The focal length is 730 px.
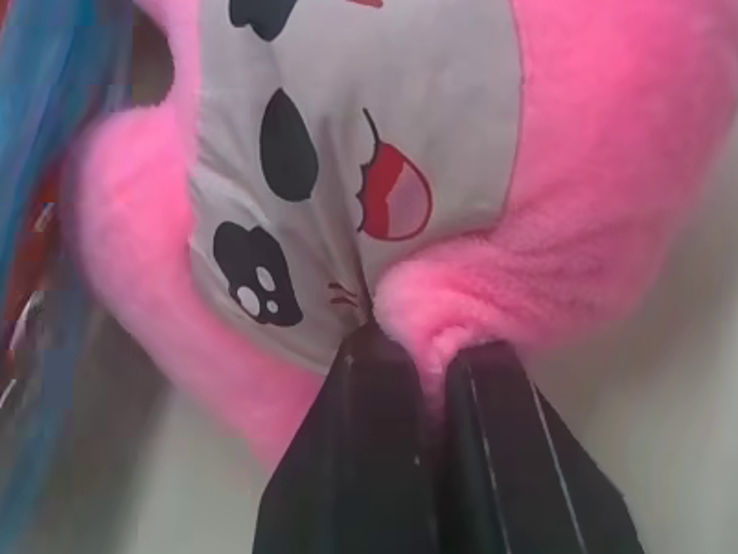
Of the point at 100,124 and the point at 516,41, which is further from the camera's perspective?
the point at 100,124

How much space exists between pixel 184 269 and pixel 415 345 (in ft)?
0.13

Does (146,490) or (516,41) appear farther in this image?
(146,490)

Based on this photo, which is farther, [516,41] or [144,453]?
[144,453]

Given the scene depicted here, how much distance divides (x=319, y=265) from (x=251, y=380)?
0.082ft

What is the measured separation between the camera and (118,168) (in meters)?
0.11

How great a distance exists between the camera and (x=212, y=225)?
0.10 m

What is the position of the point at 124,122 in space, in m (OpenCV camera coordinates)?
(-0.038, -0.024, 0.112)

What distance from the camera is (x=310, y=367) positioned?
101mm

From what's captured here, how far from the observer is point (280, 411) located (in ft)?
0.34

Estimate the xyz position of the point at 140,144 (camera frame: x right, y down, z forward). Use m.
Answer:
(-0.034, -0.020, 0.108)

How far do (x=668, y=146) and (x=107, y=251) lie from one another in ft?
0.26

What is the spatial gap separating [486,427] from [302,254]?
3.4cm

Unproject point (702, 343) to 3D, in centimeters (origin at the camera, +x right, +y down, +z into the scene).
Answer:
(4.2, 0.8, 9.2)

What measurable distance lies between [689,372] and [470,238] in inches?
1.35

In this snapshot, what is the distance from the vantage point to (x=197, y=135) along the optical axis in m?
0.10

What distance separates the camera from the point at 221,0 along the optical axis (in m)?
0.09

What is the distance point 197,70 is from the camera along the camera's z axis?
9.5 cm

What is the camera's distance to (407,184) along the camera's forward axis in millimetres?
83

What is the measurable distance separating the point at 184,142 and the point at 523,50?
0.05m

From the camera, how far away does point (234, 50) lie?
89mm
